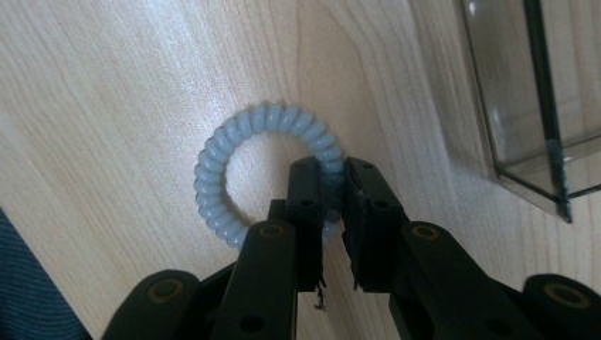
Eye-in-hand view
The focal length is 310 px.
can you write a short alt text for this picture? a black robot gripper pinches a pale blue spiral ring on a light wood surface beside a clear container.
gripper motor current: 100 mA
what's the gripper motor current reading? 100 mA
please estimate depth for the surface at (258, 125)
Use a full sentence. In this image, the depth of the surface at (258, 125) is roughly 10.1 cm.
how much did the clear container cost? can't tell from the photo
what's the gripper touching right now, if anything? its jaws are closed around one side of a pale blue coiled ring.
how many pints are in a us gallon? 8 pints
